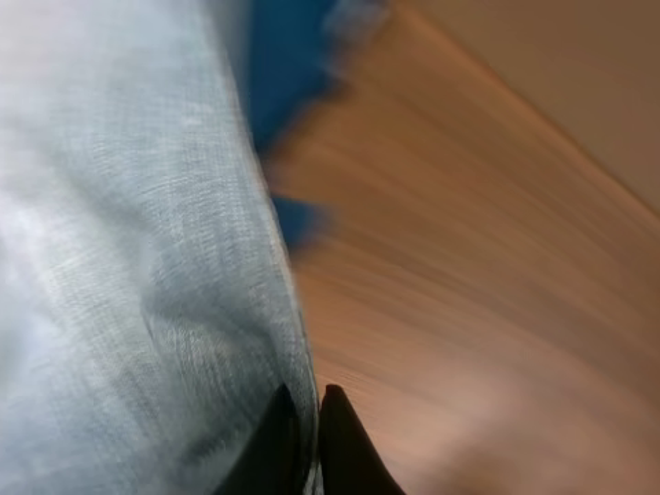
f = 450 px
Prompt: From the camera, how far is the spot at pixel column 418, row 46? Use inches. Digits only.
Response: 16.5

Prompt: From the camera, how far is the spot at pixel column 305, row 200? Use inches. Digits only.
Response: 13.4

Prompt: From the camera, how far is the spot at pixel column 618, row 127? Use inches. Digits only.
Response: 18.6

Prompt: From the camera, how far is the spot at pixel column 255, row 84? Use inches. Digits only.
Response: 11.8

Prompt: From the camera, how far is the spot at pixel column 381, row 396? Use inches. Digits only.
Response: 13.8

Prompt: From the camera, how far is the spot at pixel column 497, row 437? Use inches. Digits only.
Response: 15.8

